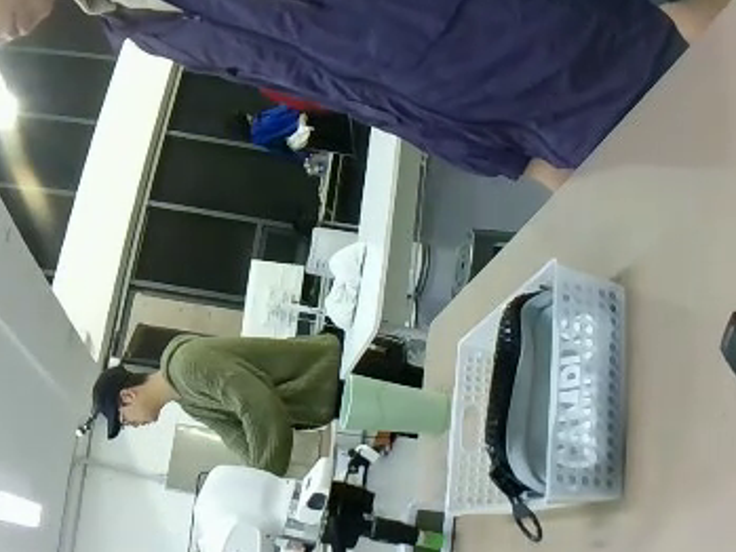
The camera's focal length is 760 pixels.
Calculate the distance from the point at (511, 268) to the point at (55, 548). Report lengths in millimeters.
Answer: 4725
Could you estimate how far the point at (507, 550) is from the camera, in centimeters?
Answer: 82.2
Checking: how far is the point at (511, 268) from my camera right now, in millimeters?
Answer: 987
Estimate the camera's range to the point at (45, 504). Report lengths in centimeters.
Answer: 444.0
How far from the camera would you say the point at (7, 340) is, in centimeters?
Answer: 370.3
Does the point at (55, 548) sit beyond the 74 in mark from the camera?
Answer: yes
